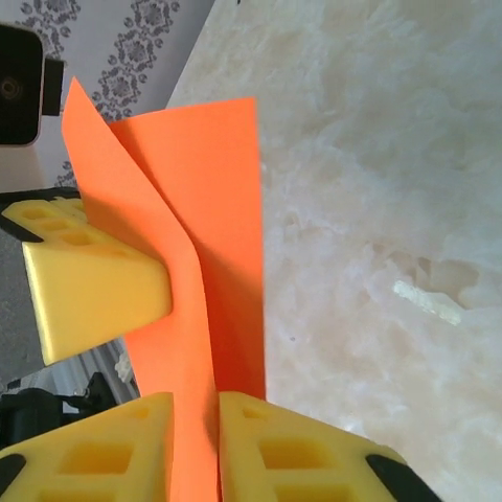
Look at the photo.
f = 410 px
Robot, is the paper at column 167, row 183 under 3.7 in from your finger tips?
yes

